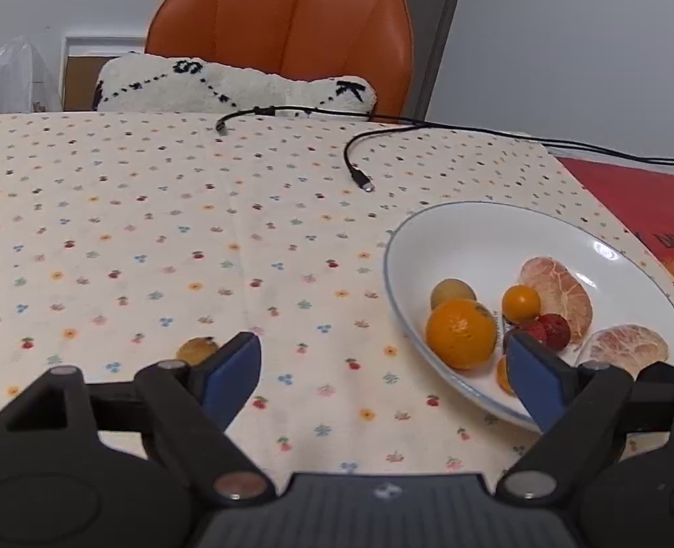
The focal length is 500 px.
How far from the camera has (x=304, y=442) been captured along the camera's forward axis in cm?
21.7

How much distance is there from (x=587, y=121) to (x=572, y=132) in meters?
0.055

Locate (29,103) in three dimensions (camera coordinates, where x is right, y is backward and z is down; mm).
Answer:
(-927, -1199, -470)

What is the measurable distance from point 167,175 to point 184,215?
59mm

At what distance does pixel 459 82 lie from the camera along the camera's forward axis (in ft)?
5.210

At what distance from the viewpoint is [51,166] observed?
35.4 centimetres

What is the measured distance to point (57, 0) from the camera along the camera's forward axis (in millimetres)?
1242

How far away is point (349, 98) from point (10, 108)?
1106 mm

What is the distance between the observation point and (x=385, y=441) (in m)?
0.224

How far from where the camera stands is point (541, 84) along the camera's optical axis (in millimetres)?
1201

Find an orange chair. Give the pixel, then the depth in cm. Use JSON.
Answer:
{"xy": [292, 25], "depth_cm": 80.3}

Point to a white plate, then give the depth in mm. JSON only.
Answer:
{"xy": [484, 238], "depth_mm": 338}

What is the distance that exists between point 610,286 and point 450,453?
185 millimetres

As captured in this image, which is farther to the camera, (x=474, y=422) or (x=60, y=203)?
(x=60, y=203)

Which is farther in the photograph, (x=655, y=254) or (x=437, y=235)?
(x=655, y=254)

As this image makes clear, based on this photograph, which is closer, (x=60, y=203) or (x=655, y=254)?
(x=60, y=203)

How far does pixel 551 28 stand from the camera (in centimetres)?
113.1

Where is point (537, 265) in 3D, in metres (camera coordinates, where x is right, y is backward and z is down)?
(0.138, -0.324, -0.005)

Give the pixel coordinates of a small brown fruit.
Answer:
[197, 349]

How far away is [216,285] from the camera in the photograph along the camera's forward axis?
288 millimetres

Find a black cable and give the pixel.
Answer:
[362,179]
